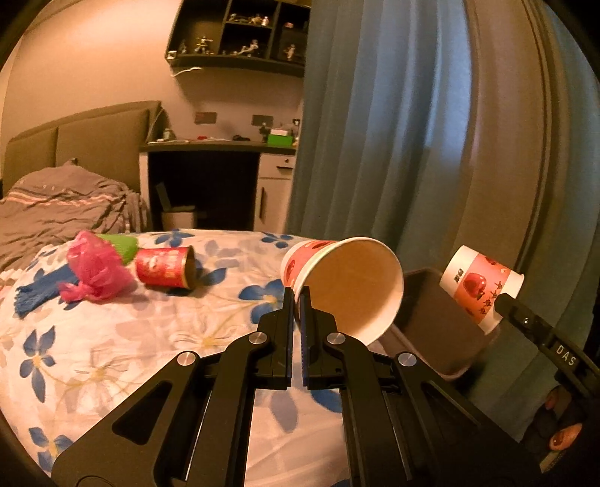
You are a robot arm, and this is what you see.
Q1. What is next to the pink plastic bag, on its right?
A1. A red cylindrical container on its side

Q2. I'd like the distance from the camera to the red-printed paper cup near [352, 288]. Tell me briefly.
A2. Depth: 15.3 centimeters.

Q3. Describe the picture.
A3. A black two-jawed gripper is at a tipped paper cup above a blue-flowered cloth, with a pink plastic bag and a red container to the left, another gripper holding a cup by a dark bin on the right, and a bed, desk, shelf and curtains behind.

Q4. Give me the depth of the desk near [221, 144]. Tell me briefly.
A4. The depth is 112.4 centimeters.

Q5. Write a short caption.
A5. A black gripper reaches toward a paper cup over a flower-patterned cloth in a bedroom.

